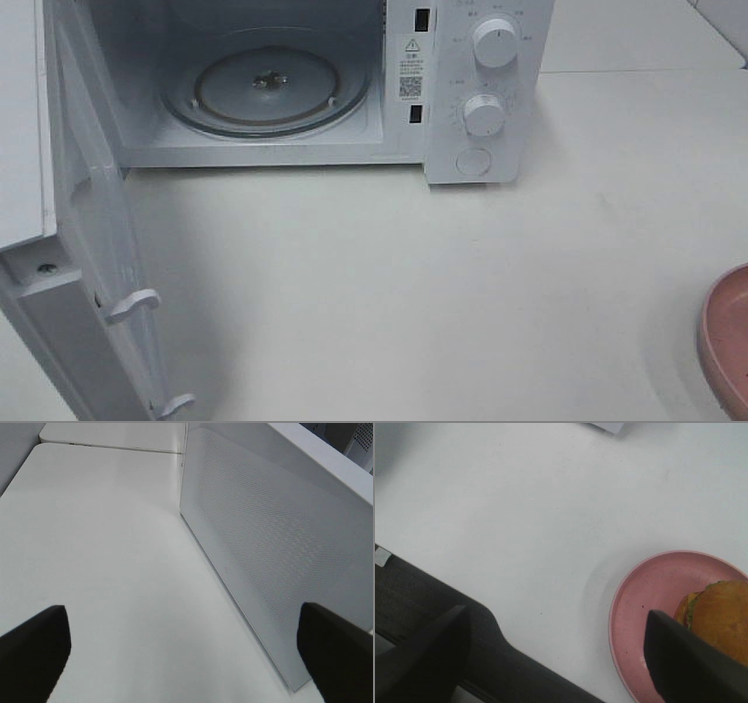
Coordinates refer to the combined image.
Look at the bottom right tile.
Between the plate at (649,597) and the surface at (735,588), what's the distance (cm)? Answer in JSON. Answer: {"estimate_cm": 10.1}
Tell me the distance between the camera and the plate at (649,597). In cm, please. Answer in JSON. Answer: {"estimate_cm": 37.1}
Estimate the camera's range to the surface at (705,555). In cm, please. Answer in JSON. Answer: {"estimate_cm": 37.0}
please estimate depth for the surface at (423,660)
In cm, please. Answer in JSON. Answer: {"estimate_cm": 7.6}
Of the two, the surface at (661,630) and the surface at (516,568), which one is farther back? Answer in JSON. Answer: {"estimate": "surface at (516,568)"}
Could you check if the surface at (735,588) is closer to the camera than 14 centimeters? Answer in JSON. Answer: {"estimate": false}
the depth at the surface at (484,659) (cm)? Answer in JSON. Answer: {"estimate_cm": 105.9}
